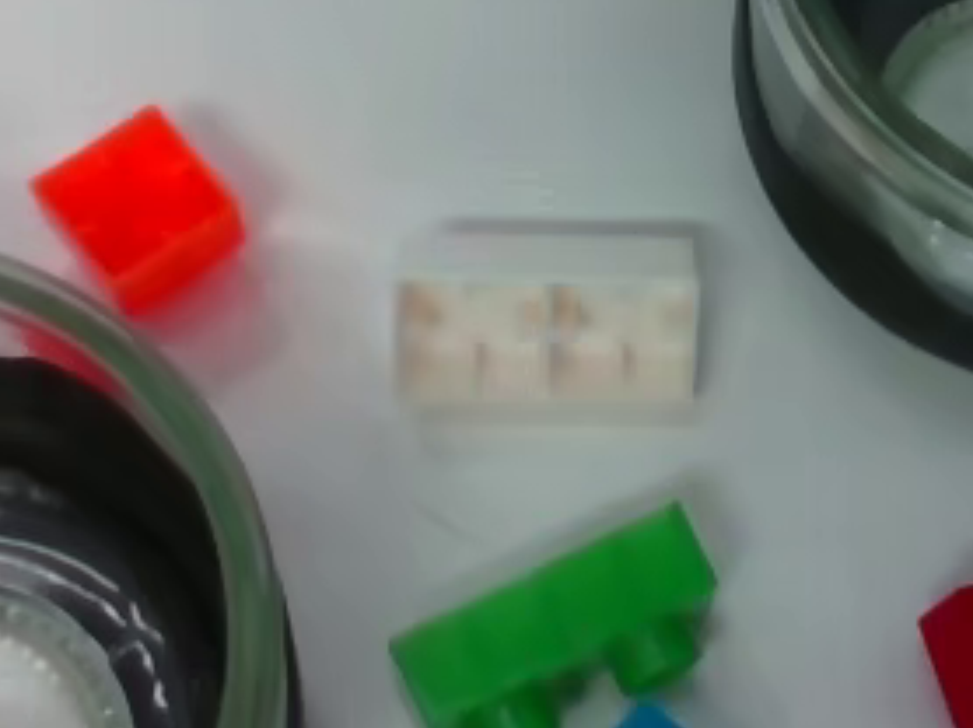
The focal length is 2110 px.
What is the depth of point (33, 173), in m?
0.234
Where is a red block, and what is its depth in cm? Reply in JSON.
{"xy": [138, 201], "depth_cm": 22.6}
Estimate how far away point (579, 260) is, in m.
0.234
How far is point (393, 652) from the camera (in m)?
0.207
